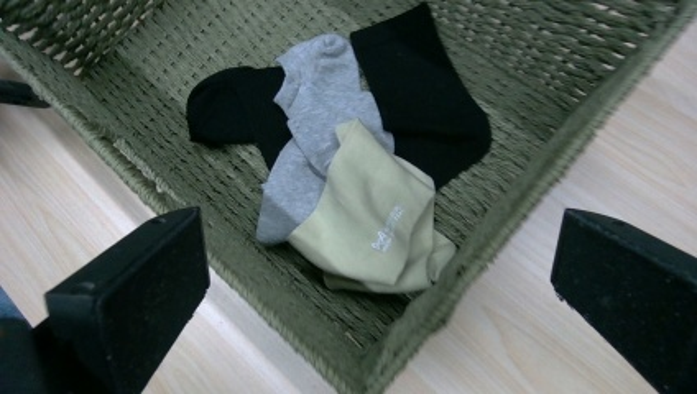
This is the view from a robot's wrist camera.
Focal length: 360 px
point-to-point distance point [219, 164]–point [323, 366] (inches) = 8.4
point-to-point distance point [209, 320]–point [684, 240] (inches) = 14.3
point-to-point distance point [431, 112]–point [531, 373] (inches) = 8.2
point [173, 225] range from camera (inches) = 3.0
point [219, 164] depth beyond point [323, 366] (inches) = 6.1
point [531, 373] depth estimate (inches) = 9.9
